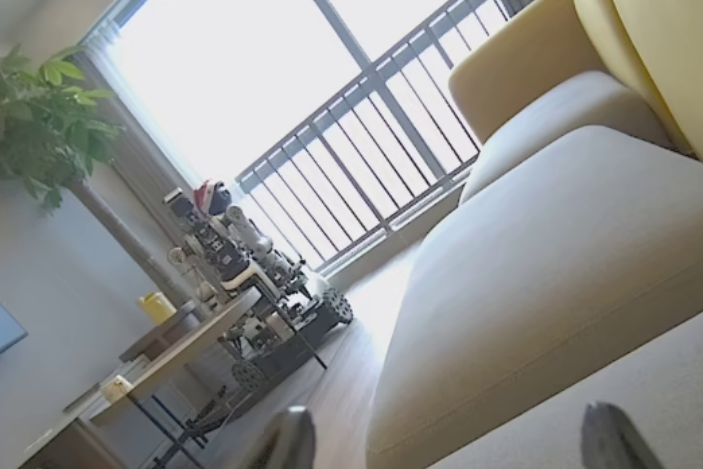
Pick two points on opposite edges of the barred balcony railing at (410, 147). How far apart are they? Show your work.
Physical span ~ 73.0 cm
Endpoints: (355, 80), (445, 189)
Span in pixels = sqrt((445 - 355)**2 + (189 - 80)**2) = 141 px
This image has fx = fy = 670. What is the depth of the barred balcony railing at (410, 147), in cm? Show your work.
Distance from the camera = focal length * physical span / span in pixels = 670 * 73.0 / 141 = 346.9 cm
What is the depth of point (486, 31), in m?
3.265
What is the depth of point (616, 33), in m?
1.532
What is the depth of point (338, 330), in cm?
303.6
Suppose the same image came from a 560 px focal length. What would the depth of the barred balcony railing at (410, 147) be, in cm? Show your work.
Distance from the camera = focal length * physical span / span in pixels = 560 * 73.0 / 141 = 289.9 cm
